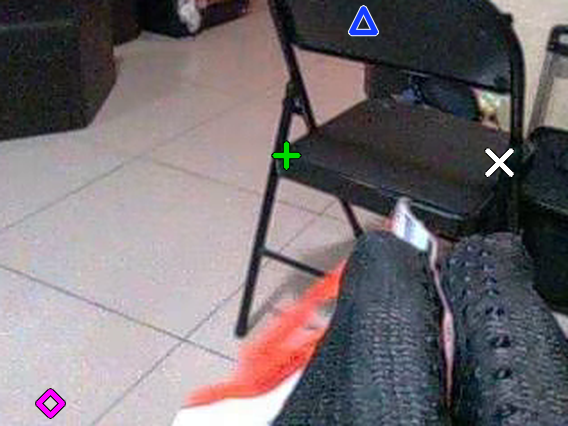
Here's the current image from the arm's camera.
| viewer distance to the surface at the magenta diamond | 114.1 centimeters |
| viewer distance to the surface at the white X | 112.2 centimeters |
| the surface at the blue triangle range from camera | 100.0 centimeters |
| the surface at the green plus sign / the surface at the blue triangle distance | 25.1 centimeters |
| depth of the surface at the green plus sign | 114.6 centimeters |
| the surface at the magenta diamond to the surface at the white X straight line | 77.3 centimeters |
